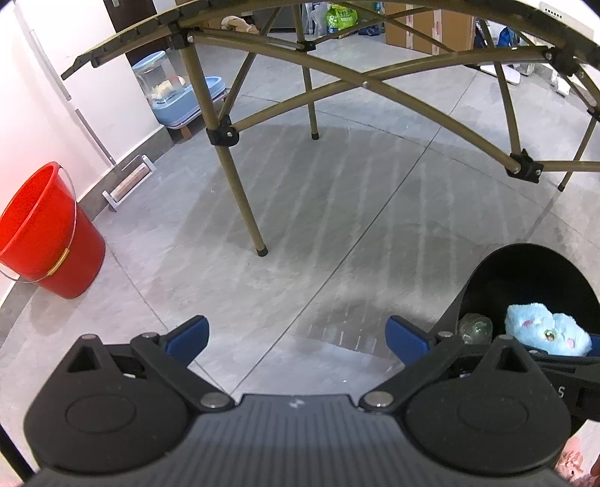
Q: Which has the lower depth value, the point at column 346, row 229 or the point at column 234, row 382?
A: The point at column 234, row 382.
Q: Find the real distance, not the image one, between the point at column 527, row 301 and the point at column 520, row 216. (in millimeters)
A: 407 millimetres.
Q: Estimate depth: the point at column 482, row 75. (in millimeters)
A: 1042 millimetres.
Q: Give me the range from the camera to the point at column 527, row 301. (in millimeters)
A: 292 millimetres.
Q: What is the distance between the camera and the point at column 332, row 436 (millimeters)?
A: 48 millimetres.
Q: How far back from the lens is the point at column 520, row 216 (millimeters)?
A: 560 millimetres.
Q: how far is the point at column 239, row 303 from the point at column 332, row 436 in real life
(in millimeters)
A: 530 millimetres.
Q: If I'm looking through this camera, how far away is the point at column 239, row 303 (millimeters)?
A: 557 millimetres.
